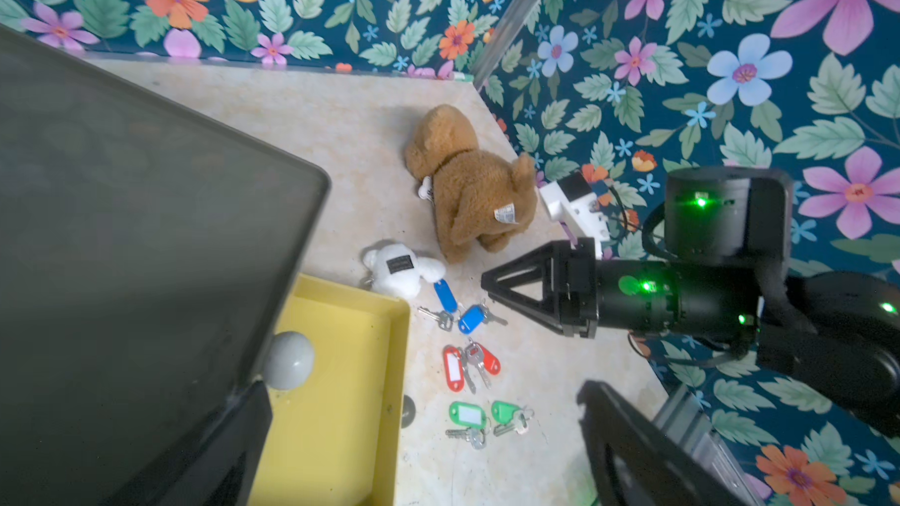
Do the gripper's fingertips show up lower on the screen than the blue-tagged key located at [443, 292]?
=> yes
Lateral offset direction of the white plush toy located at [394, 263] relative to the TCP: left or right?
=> left
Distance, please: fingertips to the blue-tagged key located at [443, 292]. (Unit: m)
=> 0.375
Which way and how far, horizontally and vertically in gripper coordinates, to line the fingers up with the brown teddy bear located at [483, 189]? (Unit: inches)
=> right by 2.7 and down by 3.2
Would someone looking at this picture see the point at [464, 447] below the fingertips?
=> yes
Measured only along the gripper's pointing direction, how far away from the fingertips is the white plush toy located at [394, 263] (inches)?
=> 10.9
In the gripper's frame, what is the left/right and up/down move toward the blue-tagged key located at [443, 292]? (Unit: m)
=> right by 0.019 and down by 0.217
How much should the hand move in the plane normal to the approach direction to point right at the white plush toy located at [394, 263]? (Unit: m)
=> left by 0.044 and down by 0.152
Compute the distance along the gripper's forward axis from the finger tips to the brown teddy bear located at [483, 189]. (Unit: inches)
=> 13.0
